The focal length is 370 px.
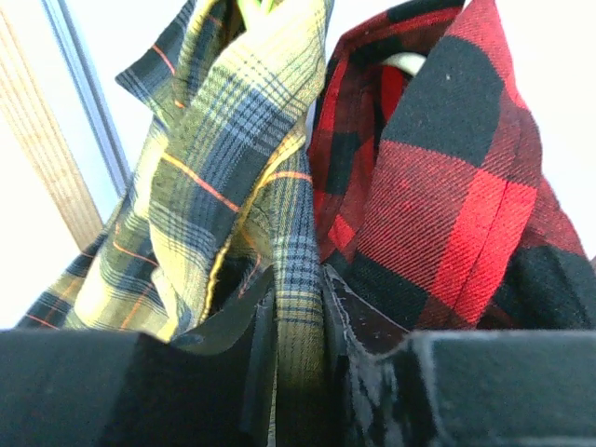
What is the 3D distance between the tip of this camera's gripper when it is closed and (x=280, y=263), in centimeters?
3.7

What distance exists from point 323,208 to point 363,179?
0.03 m

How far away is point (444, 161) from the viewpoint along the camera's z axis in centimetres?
9.2

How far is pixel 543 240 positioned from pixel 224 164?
94 millimetres

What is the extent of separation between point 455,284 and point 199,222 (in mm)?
90

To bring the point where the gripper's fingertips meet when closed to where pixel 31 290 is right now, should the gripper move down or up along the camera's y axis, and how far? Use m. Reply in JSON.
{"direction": "down", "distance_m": 0.088}

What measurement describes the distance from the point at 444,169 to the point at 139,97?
188 mm

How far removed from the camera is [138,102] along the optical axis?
0.54 meters

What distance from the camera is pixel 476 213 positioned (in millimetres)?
86

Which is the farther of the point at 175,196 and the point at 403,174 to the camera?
the point at 175,196

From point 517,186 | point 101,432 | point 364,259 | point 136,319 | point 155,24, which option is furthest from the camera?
point 155,24

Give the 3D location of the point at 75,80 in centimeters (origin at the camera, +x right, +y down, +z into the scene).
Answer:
(-34.1, -22.3, 54.5)

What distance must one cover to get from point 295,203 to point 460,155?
5.2 centimetres

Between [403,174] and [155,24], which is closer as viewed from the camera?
[403,174]

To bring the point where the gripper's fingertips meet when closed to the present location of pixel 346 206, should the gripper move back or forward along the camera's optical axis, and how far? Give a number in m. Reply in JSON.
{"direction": "forward", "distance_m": 0.074}

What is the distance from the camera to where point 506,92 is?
10.7 cm

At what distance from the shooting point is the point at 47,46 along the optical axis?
0.50m

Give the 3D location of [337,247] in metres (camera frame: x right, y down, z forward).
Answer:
(0.023, 0.012, 0.229)

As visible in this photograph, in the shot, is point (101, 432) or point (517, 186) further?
point (517, 186)

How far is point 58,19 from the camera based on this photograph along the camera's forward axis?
1.613 feet

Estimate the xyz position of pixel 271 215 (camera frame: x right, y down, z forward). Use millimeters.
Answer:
(-10, -4, 122)

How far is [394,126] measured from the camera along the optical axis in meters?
0.10

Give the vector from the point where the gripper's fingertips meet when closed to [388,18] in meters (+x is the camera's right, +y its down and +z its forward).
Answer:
(0.039, -0.110, 0.008)

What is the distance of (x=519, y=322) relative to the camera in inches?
3.49

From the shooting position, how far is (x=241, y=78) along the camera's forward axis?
0.382 ft

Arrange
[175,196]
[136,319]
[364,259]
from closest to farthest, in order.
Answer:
[364,259]
[175,196]
[136,319]

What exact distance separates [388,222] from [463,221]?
0.070 ft
